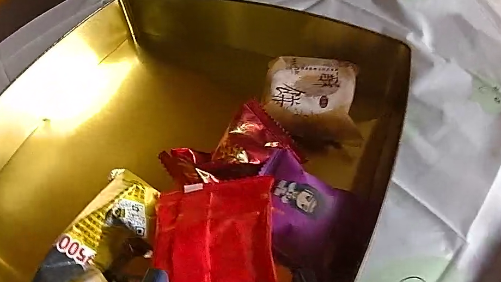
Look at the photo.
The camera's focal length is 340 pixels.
narrower than 90 mm, the white biscuit packet seen at (307, 94)? Answer yes or no. -> yes
